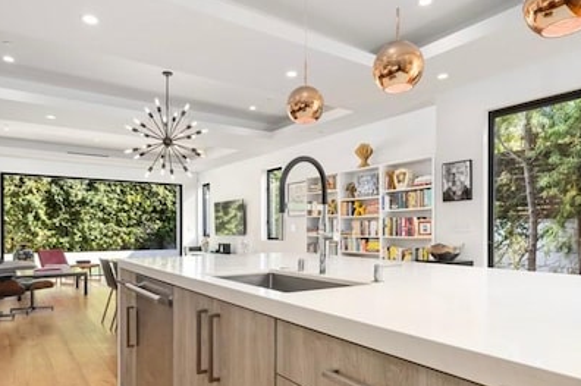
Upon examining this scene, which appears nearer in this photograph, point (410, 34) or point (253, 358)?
point (253, 358)

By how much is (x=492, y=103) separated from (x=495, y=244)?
58.9 inches

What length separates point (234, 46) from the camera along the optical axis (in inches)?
148

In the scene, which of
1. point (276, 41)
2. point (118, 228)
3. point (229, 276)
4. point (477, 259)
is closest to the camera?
point (229, 276)

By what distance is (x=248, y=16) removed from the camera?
3419 mm

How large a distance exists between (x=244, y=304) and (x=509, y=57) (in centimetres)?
389

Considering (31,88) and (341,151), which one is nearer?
(31,88)

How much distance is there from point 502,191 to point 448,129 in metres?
0.95

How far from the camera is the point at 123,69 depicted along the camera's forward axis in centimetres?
494

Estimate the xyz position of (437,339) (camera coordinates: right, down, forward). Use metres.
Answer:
(0.26, 0.26, 0.74)

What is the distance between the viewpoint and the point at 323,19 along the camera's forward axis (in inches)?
151

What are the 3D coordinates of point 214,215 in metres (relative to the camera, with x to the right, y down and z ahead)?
(-1.92, 0.59, 10.55)

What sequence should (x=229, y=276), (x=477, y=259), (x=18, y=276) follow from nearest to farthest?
(x=229, y=276)
(x=477, y=259)
(x=18, y=276)

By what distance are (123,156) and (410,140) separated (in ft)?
20.5

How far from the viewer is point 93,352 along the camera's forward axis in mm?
3586

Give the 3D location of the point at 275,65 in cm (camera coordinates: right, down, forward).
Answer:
(-16, -121, 424)

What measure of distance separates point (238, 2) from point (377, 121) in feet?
10.8

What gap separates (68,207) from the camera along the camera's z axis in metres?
9.46

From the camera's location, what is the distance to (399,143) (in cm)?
603

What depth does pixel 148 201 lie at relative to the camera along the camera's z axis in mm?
10723

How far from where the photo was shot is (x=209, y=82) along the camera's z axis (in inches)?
217

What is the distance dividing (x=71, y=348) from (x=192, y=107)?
400cm
